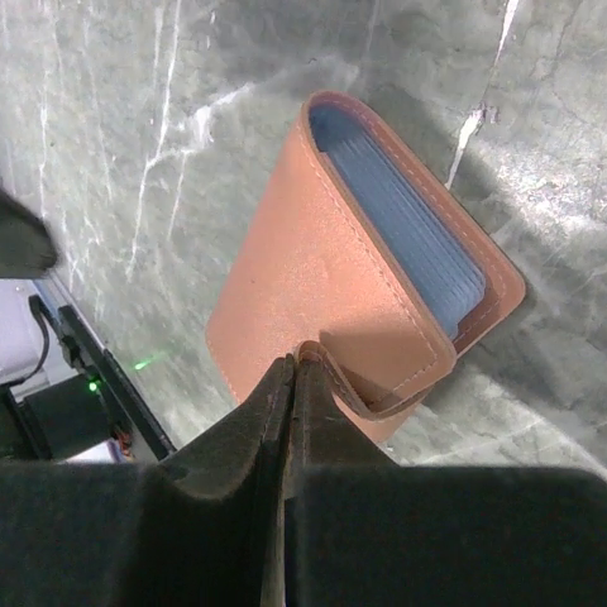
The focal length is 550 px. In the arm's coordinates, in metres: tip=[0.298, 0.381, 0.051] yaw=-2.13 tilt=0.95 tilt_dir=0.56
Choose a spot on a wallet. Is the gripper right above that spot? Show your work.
Wallet: at (316, 291)
Where the gripper would land: (390, 326)
Offset right in the picture ~ -0.002 m
Offset up in the picture ~ 0.021 m
Picture right, in the arm's axes = (cos(yaw), sin(yaw)) = (cos(-2.13), sin(-2.13)) = (-0.531, -0.848)
Picture up, in the arm's axes = (-sin(yaw), cos(yaw)) = (0.848, -0.531)
Move = offset right * picture right + offset up * picture up = -0.002 * (-0.531, -0.848) + 0.021 * (0.848, -0.531) = (0.019, -0.009) m
New position = tip + move = (0.298, 0.381) + (0.019, -0.009) = (0.317, 0.372) m
Length of the move = sqrt(0.019**2 + (-0.009)**2) = 0.021 m
Lined up (within 0.02 m)? 0.021 >= 0.02, so no
